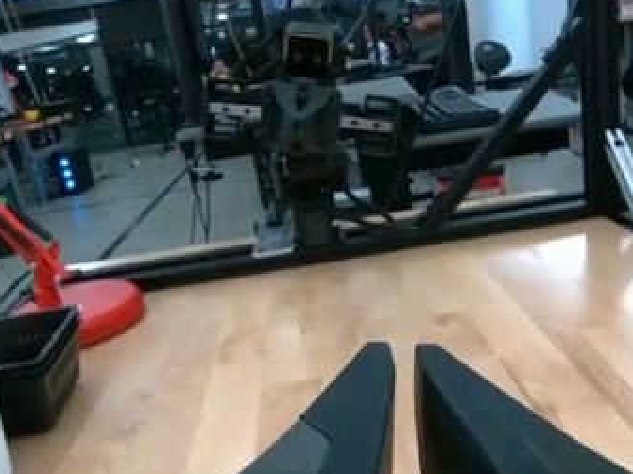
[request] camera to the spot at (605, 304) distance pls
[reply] 526 millimeters
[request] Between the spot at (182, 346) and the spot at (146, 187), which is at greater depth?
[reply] the spot at (146, 187)
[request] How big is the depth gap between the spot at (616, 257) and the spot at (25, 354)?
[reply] 85 millimeters
